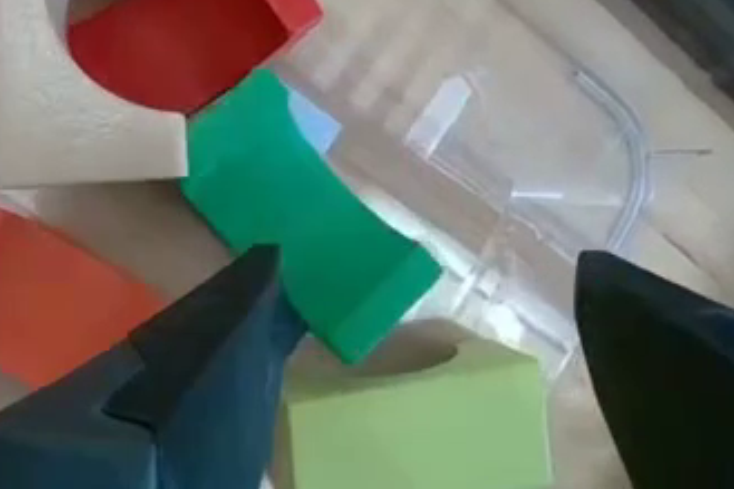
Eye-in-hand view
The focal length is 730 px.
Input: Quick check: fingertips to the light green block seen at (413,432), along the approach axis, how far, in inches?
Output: 1.1 inches
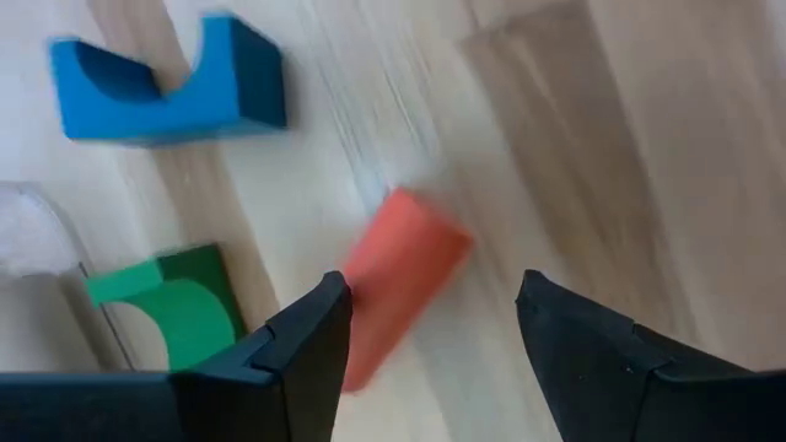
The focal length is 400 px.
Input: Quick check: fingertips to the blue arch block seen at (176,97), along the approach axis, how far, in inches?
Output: 0.9 inches
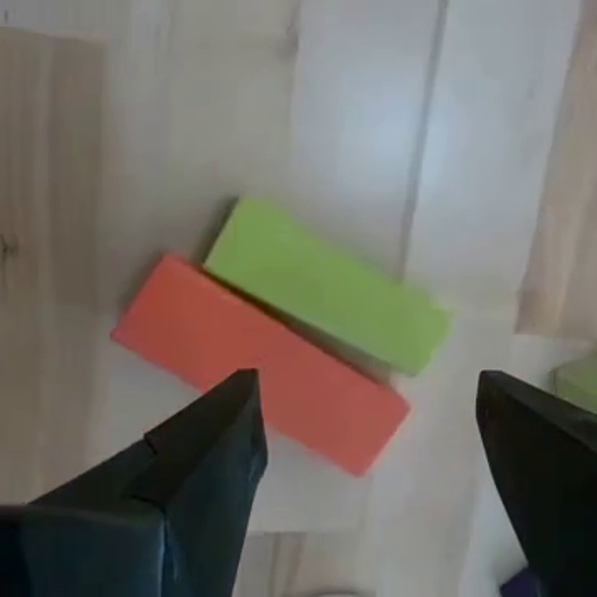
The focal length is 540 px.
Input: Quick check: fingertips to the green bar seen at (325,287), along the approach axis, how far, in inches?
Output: 2.1 inches
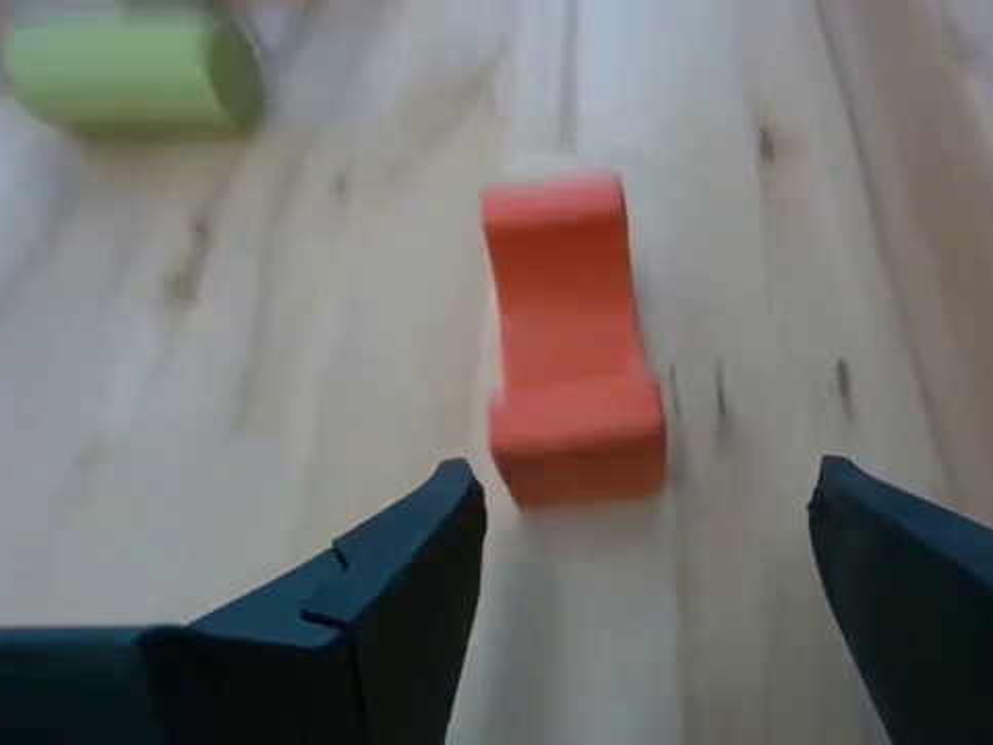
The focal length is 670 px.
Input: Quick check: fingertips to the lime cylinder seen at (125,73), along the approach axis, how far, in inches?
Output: 4.2 inches
